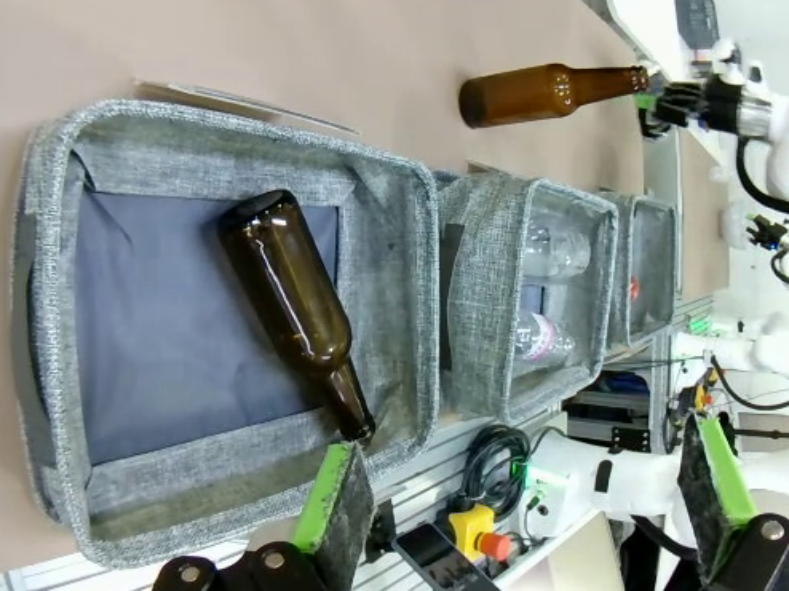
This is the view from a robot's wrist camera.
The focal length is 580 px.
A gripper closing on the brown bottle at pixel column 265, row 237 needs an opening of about 5.5cm.
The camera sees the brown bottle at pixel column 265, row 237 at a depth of 34.9cm.
